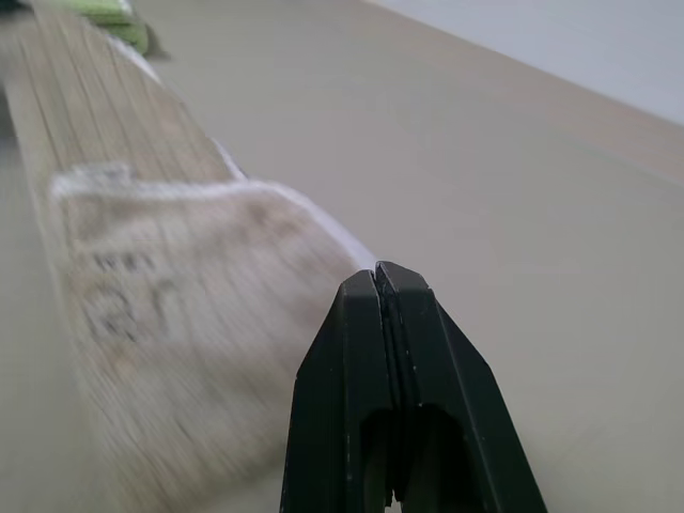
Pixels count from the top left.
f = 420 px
the surface at (309, 429) camera range (centimetres) = 6
lens-to-surface at (435, 306) distance (centimetres) = 7
distance from camera to the surface at (333, 340) (centimetres) = 7
